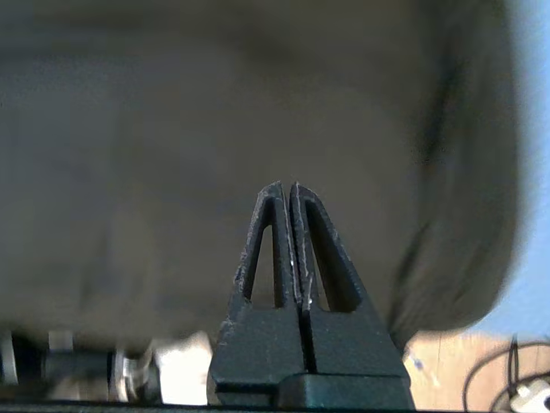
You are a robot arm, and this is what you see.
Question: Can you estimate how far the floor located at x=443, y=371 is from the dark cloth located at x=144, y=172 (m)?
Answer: 0.813m

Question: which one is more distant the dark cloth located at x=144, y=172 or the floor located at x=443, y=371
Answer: The floor

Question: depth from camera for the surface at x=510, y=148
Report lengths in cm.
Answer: 19.2cm

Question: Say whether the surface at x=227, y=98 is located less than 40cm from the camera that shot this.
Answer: Yep

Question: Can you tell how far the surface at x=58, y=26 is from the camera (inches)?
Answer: 7.9in

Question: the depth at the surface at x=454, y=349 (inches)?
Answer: 31.2in

